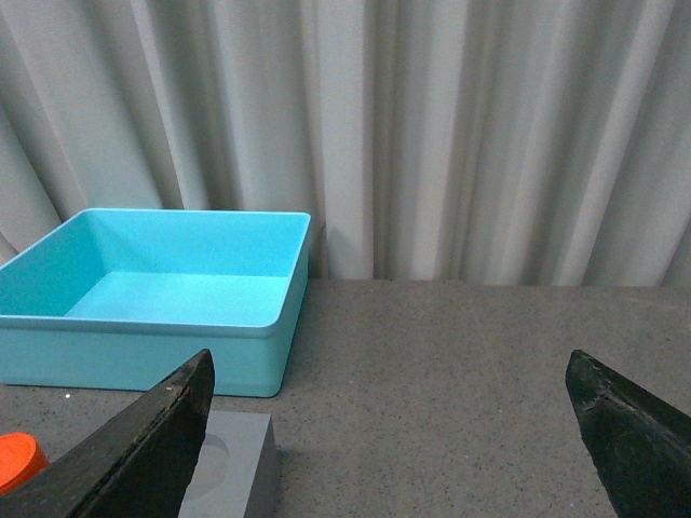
Input: How far forward, along the gripper's axis, is the orange cylinder at (17,459) from the tips of the jaws in cm?
Output: 10.5 centimetres
Input: In the approach direction, what's the distance between the fingertips and the blue box at (151,345) in cm?
Output: 22.7 centimetres
Input: is the blue box at (151,345) more right than the gripper fingers
Answer yes or no.
Output: no
Input: What's the sideways correction so the jaws line up with the orange cylinder at (17,459) in cm?
Output: 22.9 centimetres to the left
